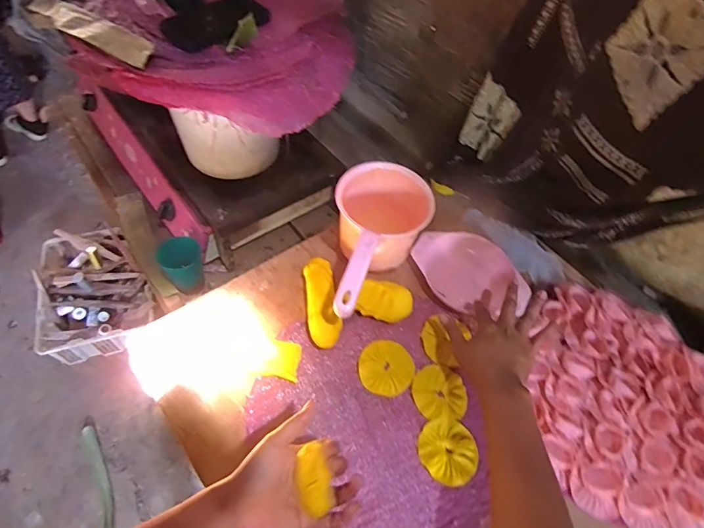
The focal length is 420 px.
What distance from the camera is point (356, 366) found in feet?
1.948

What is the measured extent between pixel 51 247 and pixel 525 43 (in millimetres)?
1817

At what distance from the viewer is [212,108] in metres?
0.581

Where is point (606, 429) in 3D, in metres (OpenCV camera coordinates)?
(0.342, 0.223, 0.569)

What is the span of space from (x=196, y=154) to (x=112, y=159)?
1.274 ft

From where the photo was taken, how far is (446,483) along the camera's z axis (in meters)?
0.528

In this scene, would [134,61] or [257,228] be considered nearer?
[134,61]

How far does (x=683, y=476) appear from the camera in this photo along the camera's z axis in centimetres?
54.3

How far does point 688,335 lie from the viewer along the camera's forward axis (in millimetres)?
753

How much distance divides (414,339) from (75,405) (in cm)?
139.6

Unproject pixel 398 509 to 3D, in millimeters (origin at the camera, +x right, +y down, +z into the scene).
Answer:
(56, 295, 509)

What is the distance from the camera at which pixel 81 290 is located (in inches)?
59.29

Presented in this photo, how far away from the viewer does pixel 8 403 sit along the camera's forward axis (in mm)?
1444

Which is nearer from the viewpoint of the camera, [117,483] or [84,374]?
[117,483]

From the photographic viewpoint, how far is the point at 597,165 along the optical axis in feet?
2.069

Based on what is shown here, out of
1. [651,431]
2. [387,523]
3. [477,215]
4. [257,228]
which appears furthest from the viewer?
[257,228]

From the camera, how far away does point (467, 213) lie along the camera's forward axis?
30.62 inches

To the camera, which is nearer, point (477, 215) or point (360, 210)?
point (360, 210)

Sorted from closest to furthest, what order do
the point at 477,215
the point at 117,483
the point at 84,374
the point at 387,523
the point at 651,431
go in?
the point at 387,523 < the point at 651,431 < the point at 477,215 < the point at 117,483 < the point at 84,374

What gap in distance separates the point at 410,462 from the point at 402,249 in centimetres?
29.4

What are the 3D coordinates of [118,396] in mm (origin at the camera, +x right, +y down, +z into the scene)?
(-809, 461, 1466)

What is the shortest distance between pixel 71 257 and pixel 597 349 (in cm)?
172.0

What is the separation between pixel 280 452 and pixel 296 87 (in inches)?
19.72
